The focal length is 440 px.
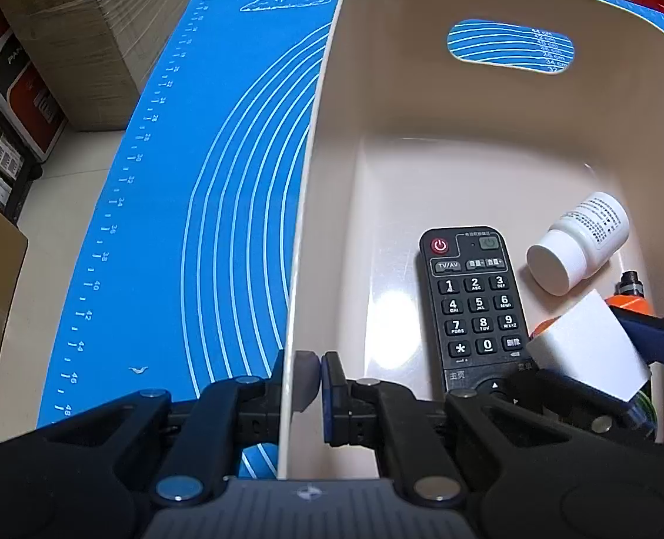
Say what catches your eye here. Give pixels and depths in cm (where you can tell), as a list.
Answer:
- beige plastic bin (327, 119)
- black remote control (477, 307): 20.9 cm

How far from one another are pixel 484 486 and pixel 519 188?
0.765 ft

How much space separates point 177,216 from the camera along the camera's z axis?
10.33 inches

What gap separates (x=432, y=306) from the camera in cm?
21.2

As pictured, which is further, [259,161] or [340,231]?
[259,161]

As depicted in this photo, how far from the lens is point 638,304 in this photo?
188 mm

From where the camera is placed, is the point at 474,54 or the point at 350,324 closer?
the point at 350,324

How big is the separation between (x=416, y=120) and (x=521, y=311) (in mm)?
138

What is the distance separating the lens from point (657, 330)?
131 mm

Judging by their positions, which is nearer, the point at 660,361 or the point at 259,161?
the point at 660,361

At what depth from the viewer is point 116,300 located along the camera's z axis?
0.782 feet

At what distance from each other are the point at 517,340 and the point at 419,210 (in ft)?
0.322

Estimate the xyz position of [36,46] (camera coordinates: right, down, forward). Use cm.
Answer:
(-60.6, -46.0, 66.9)

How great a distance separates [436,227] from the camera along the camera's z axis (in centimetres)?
25.3

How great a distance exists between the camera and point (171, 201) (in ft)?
0.877

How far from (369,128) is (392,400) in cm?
20.8

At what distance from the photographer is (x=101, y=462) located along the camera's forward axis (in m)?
0.061

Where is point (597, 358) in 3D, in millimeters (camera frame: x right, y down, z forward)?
(103, 35, 146)
